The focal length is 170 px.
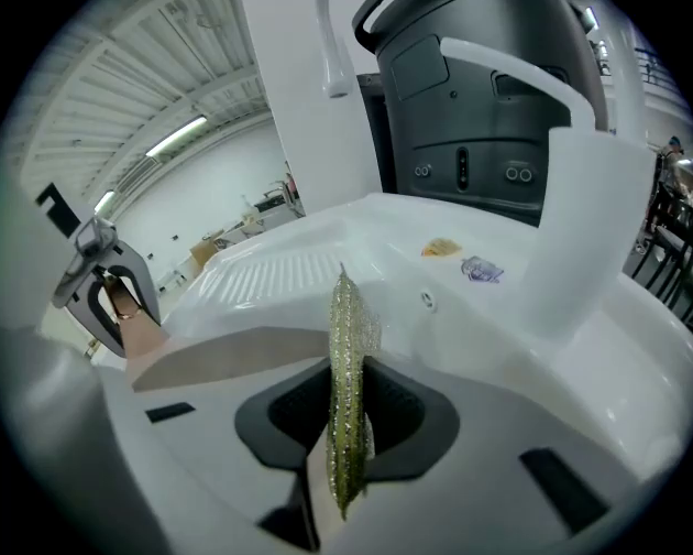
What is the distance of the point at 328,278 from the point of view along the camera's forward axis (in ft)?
0.89

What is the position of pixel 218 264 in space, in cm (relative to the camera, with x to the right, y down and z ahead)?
(-29.7, -2.9, 33.2)

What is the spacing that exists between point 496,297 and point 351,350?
114mm

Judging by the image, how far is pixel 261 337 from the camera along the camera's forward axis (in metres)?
0.19

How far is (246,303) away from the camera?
23.6 centimetres

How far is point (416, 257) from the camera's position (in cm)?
18.3

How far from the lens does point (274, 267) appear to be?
31.9cm

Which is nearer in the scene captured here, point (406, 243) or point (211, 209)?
point (406, 243)

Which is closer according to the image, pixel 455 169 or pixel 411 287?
pixel 411 287

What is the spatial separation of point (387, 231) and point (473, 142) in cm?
25.7

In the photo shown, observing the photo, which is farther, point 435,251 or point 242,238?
point 242,238

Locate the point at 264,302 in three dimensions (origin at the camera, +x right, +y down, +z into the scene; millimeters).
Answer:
(-124, 38, 236)

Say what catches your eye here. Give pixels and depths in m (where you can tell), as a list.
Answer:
- scrubber (347,350): 0.087 m
- ribbed industrial ceiling (125,96)

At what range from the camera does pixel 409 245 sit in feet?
0.67

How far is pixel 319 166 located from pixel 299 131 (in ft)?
0.35

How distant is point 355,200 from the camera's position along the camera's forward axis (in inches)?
16.78

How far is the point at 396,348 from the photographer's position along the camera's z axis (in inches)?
8.39

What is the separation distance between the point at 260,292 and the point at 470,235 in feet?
1.01
